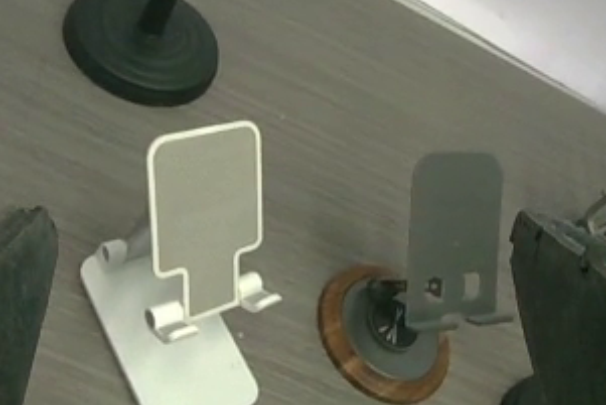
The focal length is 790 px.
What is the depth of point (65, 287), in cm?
42.6
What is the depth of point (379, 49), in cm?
70.5
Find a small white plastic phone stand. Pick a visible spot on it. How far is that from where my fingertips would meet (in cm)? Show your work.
Where the fingertips would meet: at (282, 224), depth ≈ 14.9 cm
Small white plastic phone stand: at (188, 293), depth ≈ 38.1 cm
Ahead = object depth − fingertip depth = 38.1 − 14.9 = 23.2 cm
Right of the fingertips ≈ -5.0 cm
Down from the fingertips ≈ 6.2 cm
Distance = √(ahead² + right² + down²) = √(23.2² + (-5.0)² + 6.2²) = 24.5 cm
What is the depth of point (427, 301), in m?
0.436
